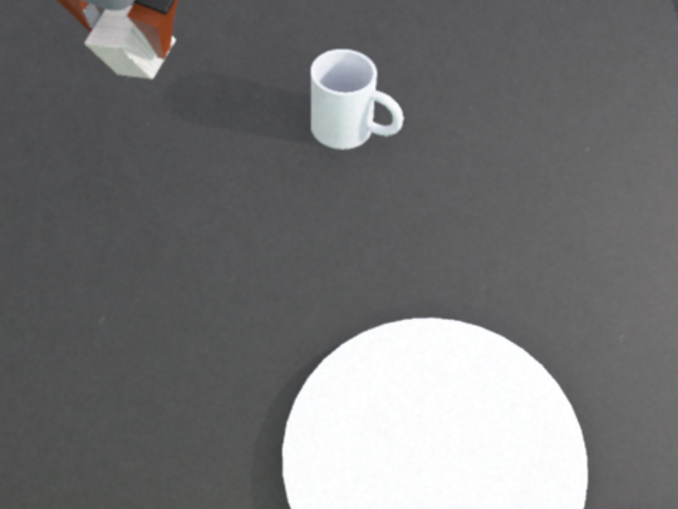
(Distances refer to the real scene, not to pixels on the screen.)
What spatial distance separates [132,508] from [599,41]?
0.746m

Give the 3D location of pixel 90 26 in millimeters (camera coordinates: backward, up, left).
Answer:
(-849, 220, 238)

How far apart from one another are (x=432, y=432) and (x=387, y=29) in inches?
20.40

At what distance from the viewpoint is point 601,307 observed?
81.2cm

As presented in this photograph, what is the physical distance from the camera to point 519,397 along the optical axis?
746 millimetres

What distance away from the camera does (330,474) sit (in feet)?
2.316

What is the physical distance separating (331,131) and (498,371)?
30.9 cm

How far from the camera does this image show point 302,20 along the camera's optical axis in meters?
1.032

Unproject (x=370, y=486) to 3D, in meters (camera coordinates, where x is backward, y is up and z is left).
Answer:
(-0.706, -0.188, -0.026)

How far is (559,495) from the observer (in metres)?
0.695

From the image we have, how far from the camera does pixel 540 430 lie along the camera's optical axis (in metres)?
0.729

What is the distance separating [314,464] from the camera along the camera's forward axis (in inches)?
27.88

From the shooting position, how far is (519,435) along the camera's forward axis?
0.731 meters

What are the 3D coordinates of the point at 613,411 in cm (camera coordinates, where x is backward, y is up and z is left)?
(-75.1, -14.1, -24.4)

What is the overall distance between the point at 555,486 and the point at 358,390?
183 millimetres

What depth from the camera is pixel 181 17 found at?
1.026 meters
